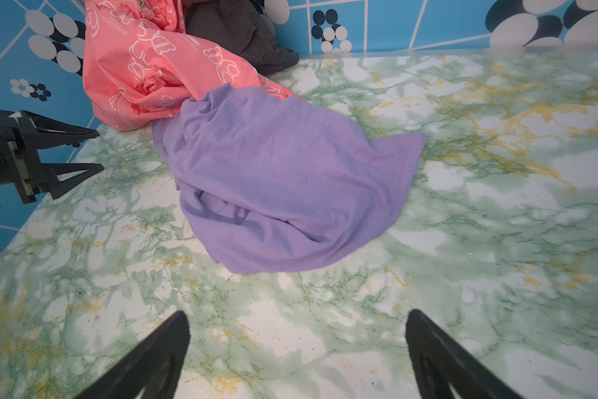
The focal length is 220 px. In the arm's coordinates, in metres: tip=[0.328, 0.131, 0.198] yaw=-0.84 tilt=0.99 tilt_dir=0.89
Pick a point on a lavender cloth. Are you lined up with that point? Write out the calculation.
Lavender cloth: at (292, 190)
Going straight down, the gripper lands at: (331, 324)
Error right in the picture ≈ -0.039 m
Error up in the picture ≈ 0.157 m
Picture right, in the arm's axes = (cos(yaw), sin(yaw)) = (cos(-0.84), sin(-0.84)) = (0.667, -0.745)
Picture up, in the arm's axes = (-sin(yaw), cos(yaw)) = (0.745, 0.667)
Move = error right · picture right + error up · picture up = -0.039 · (0.667, -0.745) + 0.157 · (0.745, 0.667) = (0.091, 0.134) m
Target = tip + move = (0.328, 0.131) + (0.091, 0.134) = (0.419, 0.265) m
Distance to move = √(0.091² + 0.134²) = 0.162 m
Lined up (within 0.02 m)? 0.162 ≥ 0.02, so no
